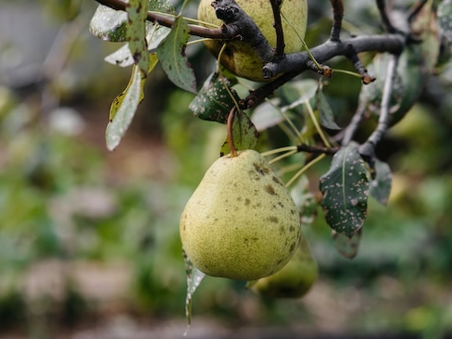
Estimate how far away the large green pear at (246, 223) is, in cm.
86.4
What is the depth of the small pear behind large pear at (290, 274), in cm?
102.2
